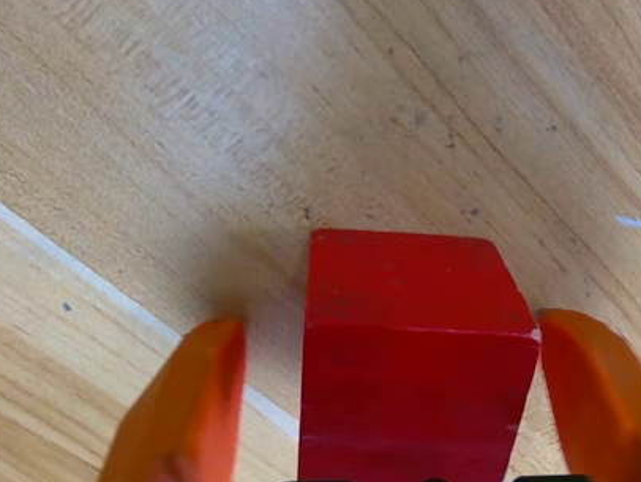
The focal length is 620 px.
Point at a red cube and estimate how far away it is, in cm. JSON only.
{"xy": [412, 353], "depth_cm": 10.4}
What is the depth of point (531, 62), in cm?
12.0
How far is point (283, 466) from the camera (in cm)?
17.1
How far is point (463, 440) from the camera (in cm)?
11.4
